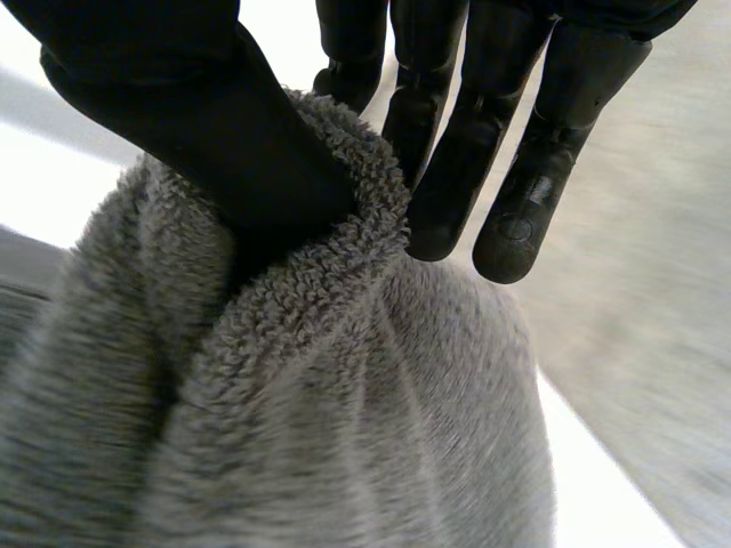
The spot at pixel [697, 419] and the spot at pixel [578, 196]: which of them is farther from the lens?
=> the spot at pixel [578, 196]
is the camera less than 90cm away from the spot at pixel [661, 488]
=> yes
I'm wondering how far the spot at pixel [603, 401] is from the spot at pixel [588, 426]. (Unit: cm) A rough figure will do.
=> 4cm
What's the z-distance of the spot at pixel [603, 401] from the camera? (Unit: cm) A rough figure will do.
=> 56cm
